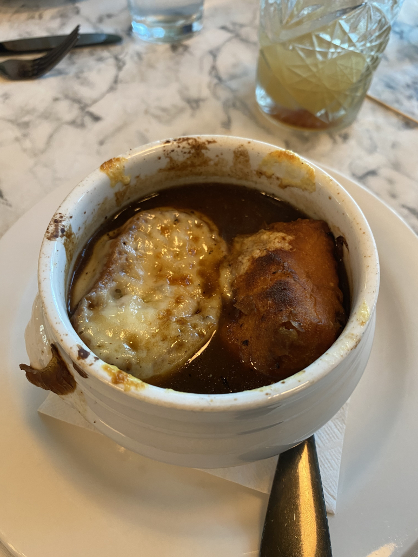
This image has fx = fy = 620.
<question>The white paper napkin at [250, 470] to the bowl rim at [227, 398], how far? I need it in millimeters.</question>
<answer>Estimated: 53 millimeters.</answer>
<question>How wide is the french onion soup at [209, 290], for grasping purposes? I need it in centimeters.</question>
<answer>Best guess: 10.5 centimeters.</answer>
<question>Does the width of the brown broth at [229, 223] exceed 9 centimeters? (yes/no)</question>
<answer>yes</answer>
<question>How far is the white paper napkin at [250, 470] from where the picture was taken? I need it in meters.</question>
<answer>About 0.226 meters.</answer>
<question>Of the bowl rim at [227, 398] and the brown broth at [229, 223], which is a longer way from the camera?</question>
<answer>The farther one is the brown broth.</answer>
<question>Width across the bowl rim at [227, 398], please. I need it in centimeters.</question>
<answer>Somewhere near 10.6 centimeters.</answer>
